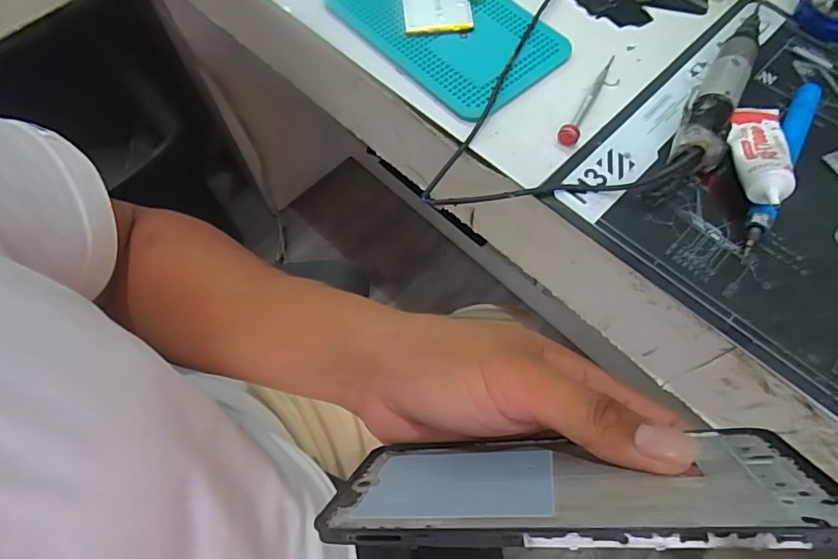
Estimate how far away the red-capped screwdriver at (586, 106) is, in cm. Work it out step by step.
Opposite edges: (609, 58), (567, 148)
Physical span parallel to the image plane ≈ 8.8 cm
Span in the image = √((609 - 567)² + (148 - 58)²) = 99 px
Focal length ≈ 510 px
Depth = focal length · physical span / span in the image = 510 · 8.8 / 99 = 45.3 cm
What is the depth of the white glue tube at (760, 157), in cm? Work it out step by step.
Opposite edges: (746, 108), (775, 206)
Physical span parallel to the image plane ≈ 8.1 cm
Span in the image = √((775 - 746)² + (206 - 108)²) = 102 px
Depth = focal length · physical span / span in the image = 510 · 8.1 / 102 = 40.5 cm
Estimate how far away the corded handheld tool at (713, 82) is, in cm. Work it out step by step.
Opposite edges: (756, 10), (699, 171)
Physical span parallel to the image plane ≈ 14.6 cm
Span in the image = √((756 - 699)² + (171 - 10)²) = 171 px
Depth = focal length · physical span / span in the image = 510 · 14.6 / 171 = 43.5 cm
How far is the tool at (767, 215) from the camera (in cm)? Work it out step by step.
Opposite edges: (810, 80), (747, 252)
Physical span parallel to the image plane ≈ 14.6 cm
Span in the image = √((810 - 747)² + (252 - 80)²) = 183 px
Depth = focal length · physical span / span in the image = 510 · 14.6 / 183 = 40.7 cm
